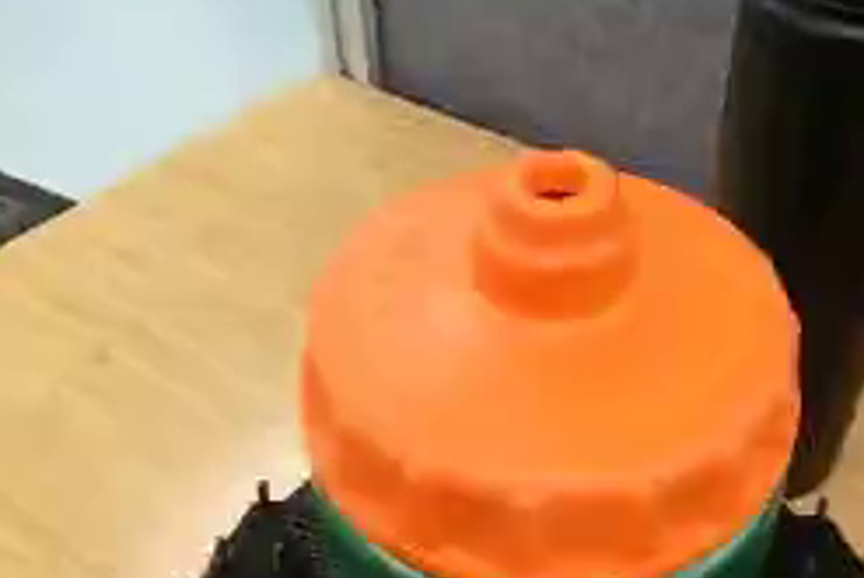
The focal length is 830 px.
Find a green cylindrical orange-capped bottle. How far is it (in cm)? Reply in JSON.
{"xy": [550, 345], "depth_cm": 9.7}
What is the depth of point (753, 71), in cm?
24.4
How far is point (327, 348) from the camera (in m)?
0.103
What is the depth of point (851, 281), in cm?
27.2
